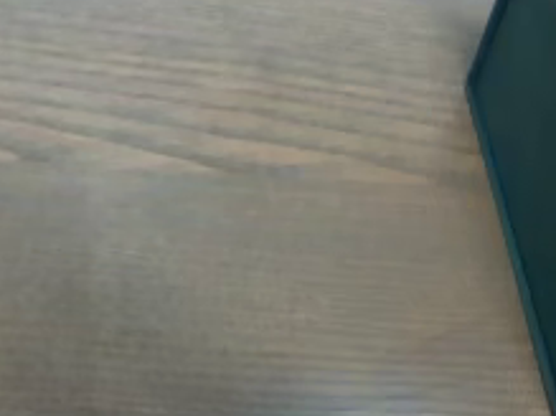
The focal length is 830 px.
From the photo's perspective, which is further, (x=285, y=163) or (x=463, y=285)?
(x=285, y=163)

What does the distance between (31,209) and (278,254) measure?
0.291 feet

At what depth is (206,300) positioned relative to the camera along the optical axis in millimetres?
279

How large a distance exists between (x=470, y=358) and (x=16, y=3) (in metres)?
0.254

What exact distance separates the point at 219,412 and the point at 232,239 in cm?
7.0

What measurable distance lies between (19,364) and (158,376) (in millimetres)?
42

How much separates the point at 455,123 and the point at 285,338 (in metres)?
0.142

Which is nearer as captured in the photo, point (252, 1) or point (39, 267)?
point (39, 267)

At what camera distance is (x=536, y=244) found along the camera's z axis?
28.6 cm

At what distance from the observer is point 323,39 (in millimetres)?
392

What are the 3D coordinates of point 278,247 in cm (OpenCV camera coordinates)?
(0.0, 1.4, 29.9)

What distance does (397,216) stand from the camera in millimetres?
317

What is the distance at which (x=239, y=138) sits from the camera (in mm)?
336

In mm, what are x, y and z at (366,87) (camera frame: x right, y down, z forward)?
(40, -54, 370)

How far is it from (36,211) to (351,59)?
165mm

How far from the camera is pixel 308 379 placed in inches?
10.32

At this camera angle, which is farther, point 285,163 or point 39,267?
point 285,163

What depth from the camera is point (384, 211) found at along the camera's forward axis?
318 mm

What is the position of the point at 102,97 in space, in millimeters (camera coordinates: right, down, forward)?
(-71, -45, 342)

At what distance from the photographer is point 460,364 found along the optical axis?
0.897 feet

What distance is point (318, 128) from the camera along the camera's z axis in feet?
1.140

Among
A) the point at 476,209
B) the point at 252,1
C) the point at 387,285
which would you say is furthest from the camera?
the point at 252,1

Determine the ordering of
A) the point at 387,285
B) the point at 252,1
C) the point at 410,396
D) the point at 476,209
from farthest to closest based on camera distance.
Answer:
the point at 252,1
the point at 476,209
the point at 387,285
the point at 410,396
